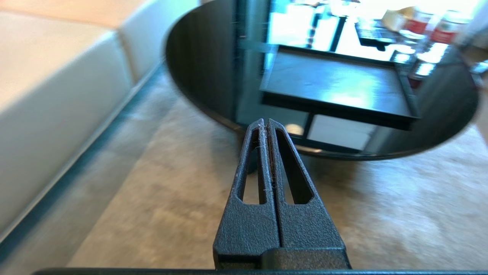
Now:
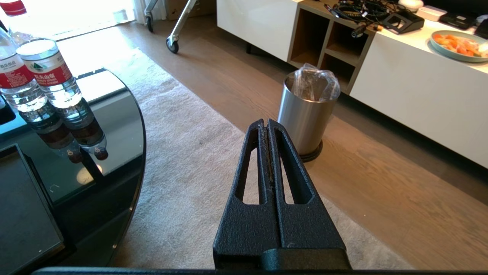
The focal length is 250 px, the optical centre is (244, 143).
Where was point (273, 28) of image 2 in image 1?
hidden
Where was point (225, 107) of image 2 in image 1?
hidden
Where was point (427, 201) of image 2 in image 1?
out of view
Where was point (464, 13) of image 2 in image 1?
out of view
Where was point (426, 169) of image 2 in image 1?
out of view
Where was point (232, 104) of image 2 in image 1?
hidden
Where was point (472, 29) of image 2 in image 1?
out of view
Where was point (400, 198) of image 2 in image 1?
out of view
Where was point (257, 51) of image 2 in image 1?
hidden
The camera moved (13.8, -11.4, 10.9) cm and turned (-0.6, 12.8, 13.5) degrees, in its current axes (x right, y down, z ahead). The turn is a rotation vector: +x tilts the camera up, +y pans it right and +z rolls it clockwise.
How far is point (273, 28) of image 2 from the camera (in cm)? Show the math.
Match in image 1: hidden, so can't triangulate
Estimated depth: about 130.6 cm
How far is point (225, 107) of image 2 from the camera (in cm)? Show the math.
Match in image 1: hidden, so can't triangulate
Estimated depth: about 124.7 cm
